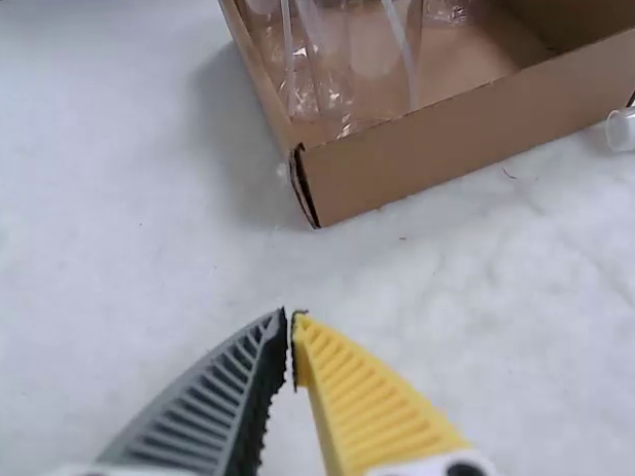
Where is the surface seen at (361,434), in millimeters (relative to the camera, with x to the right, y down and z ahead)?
(8, 38, 89)

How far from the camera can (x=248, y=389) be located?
0.099 m

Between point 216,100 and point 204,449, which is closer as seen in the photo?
point 204,449

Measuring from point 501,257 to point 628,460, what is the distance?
80mm

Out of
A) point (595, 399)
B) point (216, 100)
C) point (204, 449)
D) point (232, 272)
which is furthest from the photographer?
point (216, 100)

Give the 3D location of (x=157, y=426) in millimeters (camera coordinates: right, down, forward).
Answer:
(-30, 36, 88)

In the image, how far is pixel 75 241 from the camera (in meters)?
0.228

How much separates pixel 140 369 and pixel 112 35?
24.6 centimetres

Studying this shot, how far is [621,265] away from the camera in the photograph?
0.180 meters

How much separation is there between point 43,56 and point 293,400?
29.9 centimetres

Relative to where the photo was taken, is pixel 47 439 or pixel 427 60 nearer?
pixel 47 439

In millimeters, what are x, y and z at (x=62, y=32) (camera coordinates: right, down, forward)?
(-183, -147, 334)

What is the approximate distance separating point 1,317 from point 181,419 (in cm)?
16.7

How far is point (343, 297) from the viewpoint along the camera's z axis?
0.624 ft

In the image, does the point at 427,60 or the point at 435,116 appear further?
the point at 427,60

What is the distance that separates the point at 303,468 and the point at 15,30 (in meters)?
0.372

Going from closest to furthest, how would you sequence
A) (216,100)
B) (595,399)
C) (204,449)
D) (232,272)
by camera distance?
(204,449) → (595,399) → (232,272) → (216,100)

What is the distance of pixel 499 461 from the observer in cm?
15.1

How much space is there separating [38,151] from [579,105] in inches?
11.07

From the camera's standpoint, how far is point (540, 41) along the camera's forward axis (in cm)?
24.7

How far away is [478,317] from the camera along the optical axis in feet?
0.582

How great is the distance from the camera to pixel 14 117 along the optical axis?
0.289 m

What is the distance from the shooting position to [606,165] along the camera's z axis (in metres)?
0.206
